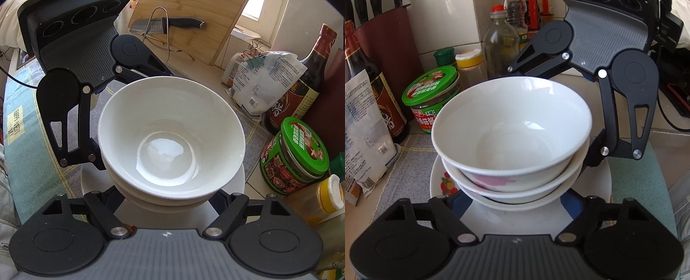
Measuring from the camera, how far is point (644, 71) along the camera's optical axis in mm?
96

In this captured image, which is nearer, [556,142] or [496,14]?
[556,142]

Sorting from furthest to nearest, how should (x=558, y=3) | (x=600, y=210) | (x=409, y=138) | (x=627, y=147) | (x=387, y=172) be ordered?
(x=558, y=3)
(x=409, y=138)
(x=387, y=172)
(x=627, y=147)
(x=600, y=210)

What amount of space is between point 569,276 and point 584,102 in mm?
107

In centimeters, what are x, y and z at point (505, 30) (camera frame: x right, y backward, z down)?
(-2.1, -25.3, -19.0)

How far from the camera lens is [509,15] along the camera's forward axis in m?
0.298

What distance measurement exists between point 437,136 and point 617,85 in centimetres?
13.2

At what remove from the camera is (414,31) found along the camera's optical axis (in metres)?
0.258

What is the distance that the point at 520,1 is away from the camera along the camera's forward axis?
28.3cm

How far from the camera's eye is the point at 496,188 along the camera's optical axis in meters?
0.082

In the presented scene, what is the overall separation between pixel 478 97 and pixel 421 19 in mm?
283

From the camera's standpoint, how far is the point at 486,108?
0.144 meters

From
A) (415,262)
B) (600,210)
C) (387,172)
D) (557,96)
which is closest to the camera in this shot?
(415,262)

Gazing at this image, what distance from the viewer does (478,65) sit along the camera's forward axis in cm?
27.1

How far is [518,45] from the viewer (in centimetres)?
28.5

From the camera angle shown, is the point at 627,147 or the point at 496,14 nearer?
the point at 627,147

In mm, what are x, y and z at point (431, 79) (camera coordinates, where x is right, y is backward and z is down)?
(-139, -241, -99)

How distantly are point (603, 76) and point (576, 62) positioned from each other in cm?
2.8

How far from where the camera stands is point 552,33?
14.4 centimetres

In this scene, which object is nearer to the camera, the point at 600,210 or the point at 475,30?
the point at 600,210

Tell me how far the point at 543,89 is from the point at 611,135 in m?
0.068

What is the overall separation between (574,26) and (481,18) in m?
0.218

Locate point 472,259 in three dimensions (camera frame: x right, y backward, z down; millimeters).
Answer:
(-15, -45, 39)
